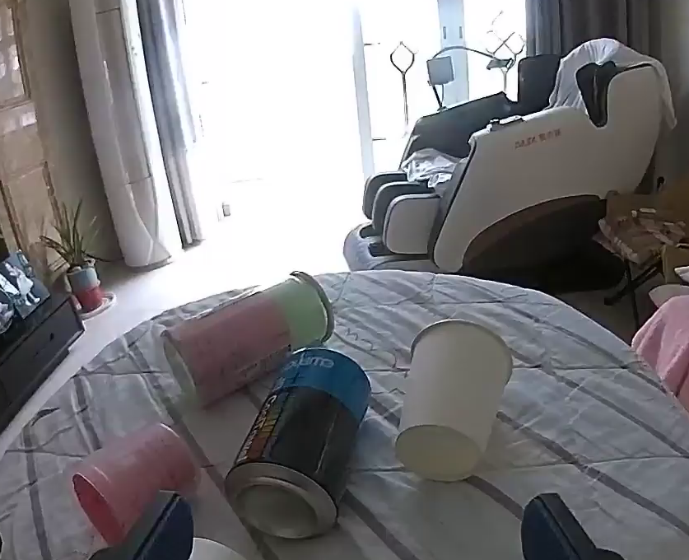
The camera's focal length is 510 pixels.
1. Between point (502, 89) and point (202, 133), what's closest to the camera? Format: JSON
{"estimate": "point (502, 89)"}
2. Please tell me the depth of point (251, 222) as seen from the camera. In meters, please. Format: JSON
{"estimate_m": 3.15}
3. does point (648, 93) sit further than 4 m away from the lens
Format: JSON
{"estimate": false}
